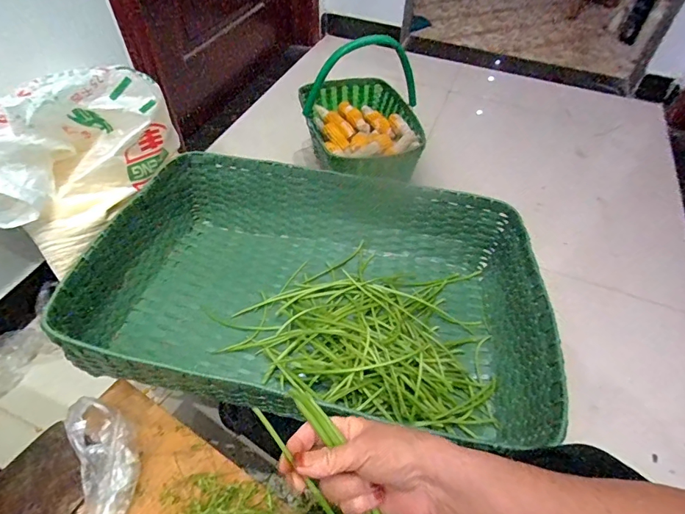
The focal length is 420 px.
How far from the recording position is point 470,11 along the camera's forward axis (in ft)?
6.44

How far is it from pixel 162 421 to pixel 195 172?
1.480ft

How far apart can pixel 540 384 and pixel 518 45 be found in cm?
173.4

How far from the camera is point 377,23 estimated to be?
1.69m

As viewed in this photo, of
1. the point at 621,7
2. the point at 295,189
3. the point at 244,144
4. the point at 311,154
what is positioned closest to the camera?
the point at 295,189

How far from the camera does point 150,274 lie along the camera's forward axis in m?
0.71

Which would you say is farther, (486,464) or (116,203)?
(116,203)

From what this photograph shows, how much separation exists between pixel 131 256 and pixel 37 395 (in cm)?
40.8

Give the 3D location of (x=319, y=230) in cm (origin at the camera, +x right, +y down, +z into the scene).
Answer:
(-4.6, -5.3, 82.7)

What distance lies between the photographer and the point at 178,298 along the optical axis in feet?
2.33

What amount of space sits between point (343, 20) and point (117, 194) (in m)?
1.41

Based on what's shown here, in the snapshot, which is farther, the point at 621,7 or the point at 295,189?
the point at 621,7

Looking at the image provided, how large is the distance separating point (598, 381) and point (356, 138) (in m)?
0.80

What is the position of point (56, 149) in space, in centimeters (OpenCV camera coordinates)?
(-46.4, -17.5, 67.7)

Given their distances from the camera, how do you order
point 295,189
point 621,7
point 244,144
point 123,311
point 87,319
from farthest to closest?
1. point 621,7
2. point 244,144
3. point 295,189
4. point 123,311
5. point 87,319

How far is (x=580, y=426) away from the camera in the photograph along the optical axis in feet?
2.67

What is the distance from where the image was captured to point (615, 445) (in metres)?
0.79

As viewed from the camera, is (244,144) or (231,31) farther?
(244,144)

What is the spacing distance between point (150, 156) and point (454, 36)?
1861 mm

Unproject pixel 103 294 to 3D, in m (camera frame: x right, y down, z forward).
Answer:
(-0.354, 0.055, 0.618)

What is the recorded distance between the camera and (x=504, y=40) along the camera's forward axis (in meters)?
1.86

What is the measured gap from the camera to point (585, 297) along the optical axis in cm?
98.2

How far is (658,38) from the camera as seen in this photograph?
1743 mm
